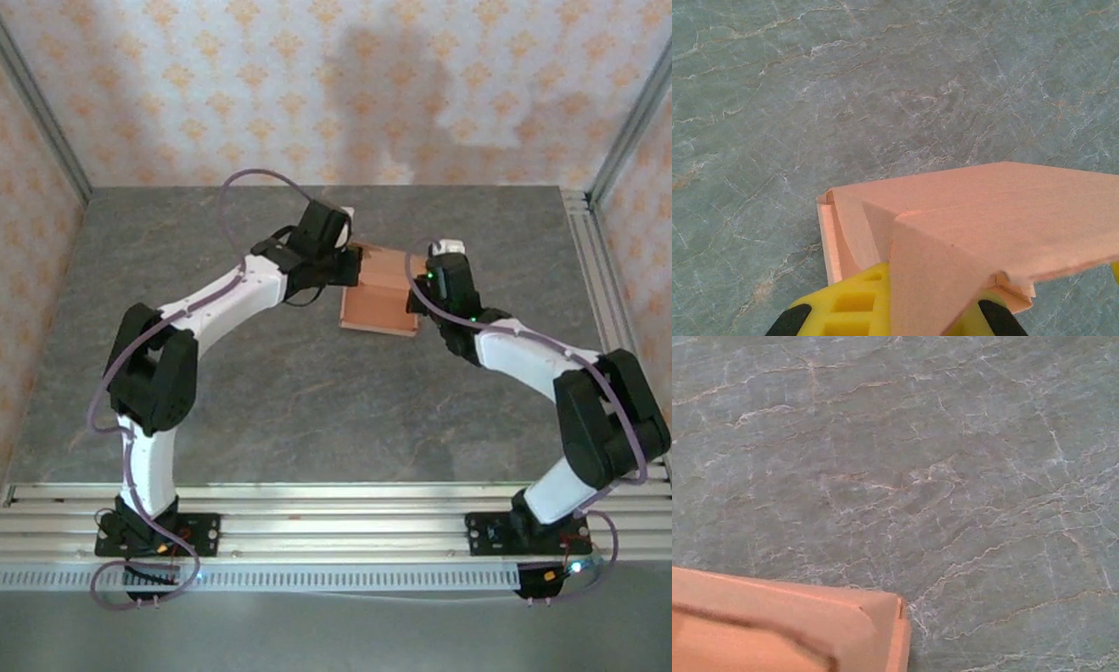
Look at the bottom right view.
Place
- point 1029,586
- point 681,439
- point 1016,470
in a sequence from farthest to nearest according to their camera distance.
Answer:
point 681,439 > point 1016,470 > point 1029,586

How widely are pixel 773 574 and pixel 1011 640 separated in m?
0.13

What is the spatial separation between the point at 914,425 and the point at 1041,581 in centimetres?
12.4

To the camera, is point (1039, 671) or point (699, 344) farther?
point (699, 344)

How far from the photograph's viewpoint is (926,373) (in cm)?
31.1

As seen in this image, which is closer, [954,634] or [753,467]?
[954,634]

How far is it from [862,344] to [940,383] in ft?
0.24

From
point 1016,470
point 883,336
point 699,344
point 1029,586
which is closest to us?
point 1029,586

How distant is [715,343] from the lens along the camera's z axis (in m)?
0.36

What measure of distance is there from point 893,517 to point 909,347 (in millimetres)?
141

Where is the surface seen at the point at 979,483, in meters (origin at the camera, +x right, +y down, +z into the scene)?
(0.047, -0.011, 0.257)

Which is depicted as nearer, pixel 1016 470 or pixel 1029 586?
pixel 1029 586

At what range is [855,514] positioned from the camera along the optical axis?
0.834ft

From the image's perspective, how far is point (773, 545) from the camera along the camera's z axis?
24.8 cm

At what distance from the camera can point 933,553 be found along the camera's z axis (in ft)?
0.78

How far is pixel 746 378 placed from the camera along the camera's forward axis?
0.33 metres

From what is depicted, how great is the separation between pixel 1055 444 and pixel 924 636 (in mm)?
136

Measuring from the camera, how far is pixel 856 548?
24.2 cm

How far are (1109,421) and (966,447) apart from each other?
0.08 metres

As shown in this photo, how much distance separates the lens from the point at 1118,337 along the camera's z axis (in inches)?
12.14

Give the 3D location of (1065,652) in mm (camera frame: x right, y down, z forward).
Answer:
(77, 67, 203)

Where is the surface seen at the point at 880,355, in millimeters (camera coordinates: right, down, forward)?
(-12, -106, 326)

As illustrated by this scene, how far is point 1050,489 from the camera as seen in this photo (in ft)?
0.82
